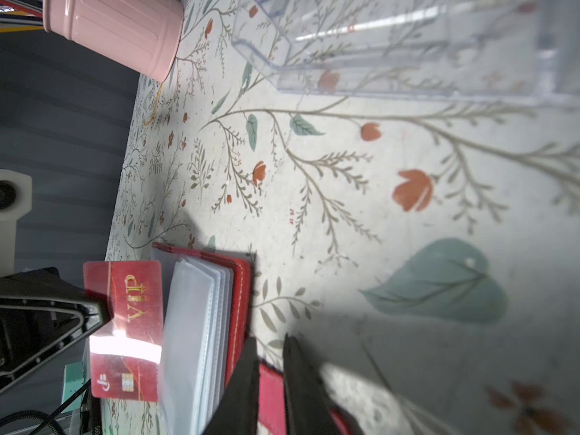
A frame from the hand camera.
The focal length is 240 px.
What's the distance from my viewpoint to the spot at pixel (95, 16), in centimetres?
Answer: 22.3 cm.
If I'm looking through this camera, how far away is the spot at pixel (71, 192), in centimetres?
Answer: 45.6 cm.
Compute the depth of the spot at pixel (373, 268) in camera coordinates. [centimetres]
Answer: 7.8 cm.
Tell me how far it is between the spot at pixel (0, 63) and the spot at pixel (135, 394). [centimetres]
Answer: 54.4 cm.
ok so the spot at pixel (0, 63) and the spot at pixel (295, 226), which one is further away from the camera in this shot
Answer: The spot at pixel (0, 63).
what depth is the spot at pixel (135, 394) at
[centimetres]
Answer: 14.8 cm.
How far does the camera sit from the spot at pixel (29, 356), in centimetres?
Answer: 13.9 cm.
